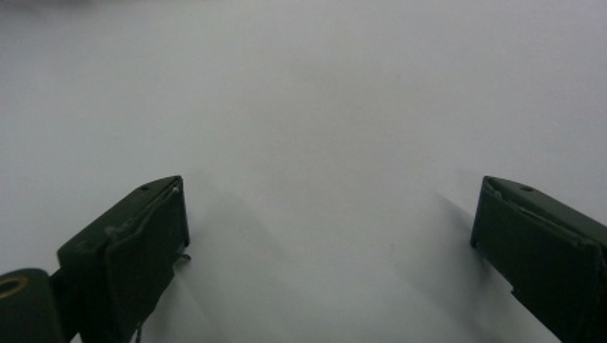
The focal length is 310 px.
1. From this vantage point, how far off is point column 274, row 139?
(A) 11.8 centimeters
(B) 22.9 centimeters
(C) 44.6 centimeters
(A)
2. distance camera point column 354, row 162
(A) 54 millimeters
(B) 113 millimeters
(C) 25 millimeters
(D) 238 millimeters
(B)
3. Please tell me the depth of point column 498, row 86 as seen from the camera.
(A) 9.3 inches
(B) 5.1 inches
(B)
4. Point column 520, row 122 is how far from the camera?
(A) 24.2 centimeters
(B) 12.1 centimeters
(B)
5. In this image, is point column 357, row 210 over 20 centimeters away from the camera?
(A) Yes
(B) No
(B)
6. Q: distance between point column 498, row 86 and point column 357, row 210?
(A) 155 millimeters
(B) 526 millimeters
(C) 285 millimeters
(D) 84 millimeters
(D)
